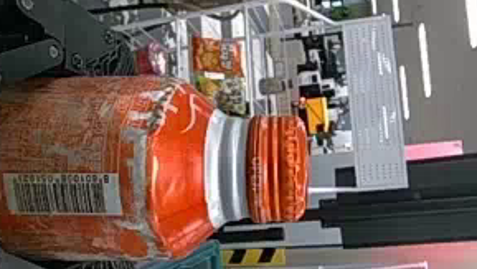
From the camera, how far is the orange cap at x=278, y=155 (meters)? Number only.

0.126

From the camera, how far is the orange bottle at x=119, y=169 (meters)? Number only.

0.109

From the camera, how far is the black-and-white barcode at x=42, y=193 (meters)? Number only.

0.113

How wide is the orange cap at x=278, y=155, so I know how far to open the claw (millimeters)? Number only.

22

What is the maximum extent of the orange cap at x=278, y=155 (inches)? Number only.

1.5

